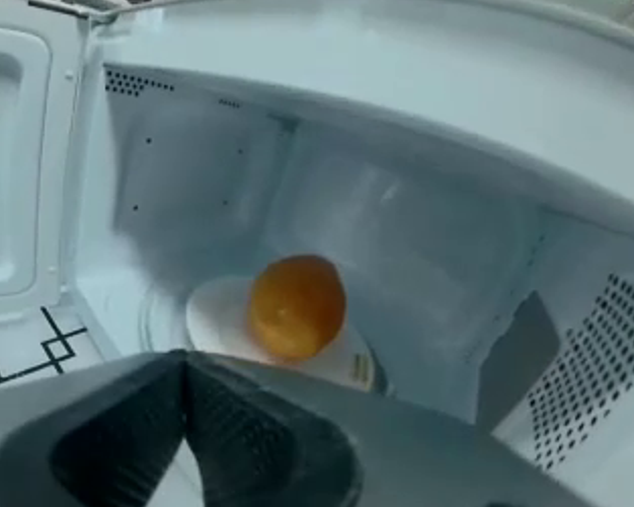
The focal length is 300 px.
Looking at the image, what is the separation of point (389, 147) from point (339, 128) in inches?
2.28

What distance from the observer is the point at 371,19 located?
71mm

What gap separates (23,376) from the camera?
15.1 cm

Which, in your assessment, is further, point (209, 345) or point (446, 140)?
point (209, 345)

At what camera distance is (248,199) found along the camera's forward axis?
1.197ft

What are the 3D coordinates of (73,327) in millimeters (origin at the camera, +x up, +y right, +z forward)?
(-75, -200, 209)

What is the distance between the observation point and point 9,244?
14.4 cm

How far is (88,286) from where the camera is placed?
0.20 meters

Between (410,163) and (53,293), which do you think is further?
(410,163)

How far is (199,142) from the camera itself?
259mm

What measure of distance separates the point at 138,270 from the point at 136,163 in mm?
99

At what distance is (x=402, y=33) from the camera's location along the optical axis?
0.07 metres

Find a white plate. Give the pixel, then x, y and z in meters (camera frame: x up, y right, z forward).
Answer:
[217, 327], at (-0.056, -0.069, 0.219)

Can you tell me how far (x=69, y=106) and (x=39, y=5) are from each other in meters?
0.07

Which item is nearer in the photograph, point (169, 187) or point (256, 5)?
point (256, 5)

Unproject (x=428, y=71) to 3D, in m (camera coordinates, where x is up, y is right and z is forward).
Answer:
(0.041, 0.030, 0.070)

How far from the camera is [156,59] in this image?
11.0 centimetres

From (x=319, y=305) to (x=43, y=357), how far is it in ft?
0.69
